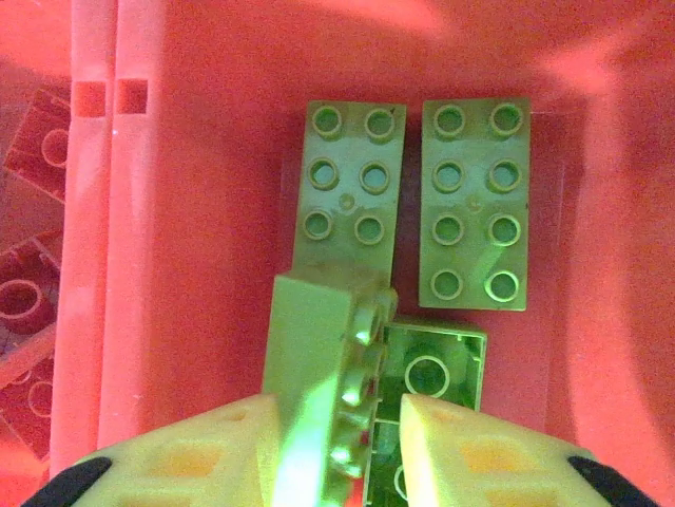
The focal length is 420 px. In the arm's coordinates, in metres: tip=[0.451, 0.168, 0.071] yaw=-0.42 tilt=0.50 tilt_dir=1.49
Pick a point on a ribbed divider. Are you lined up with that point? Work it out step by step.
Ribbed divider: at (100, 211)
Going straight down, the gripper lands at: (340, 414)
Gap right in the picture ≈ -0.043 m
Gap up in the picture ≈ 0.044 m
Picture right, in the arm's axes = (cos(yaw), sin(yaw)) = (cos(-0.42), sin(-0.42)) = (0.913, -0.408)
Picture up, in the arm's axes = (-sin(yaw), cos(yaw)) = (0.408, 0.913)
Move = gap right · picture right + gap up · picture up = -0.043 · (0.913, -0.408) + 0.044 · (0.408, 0.913) = (-0.021, 0.058) m
Goal = tip + move = (0.451, 0.168) + (-0.021, 0.058) = (0.430, 0.226) m
Length of the move = √((-0.021)² + 0.058²) = 0.062 m
Lined up (within 0.02 m)? 0.062 ≥ 0.02, so no
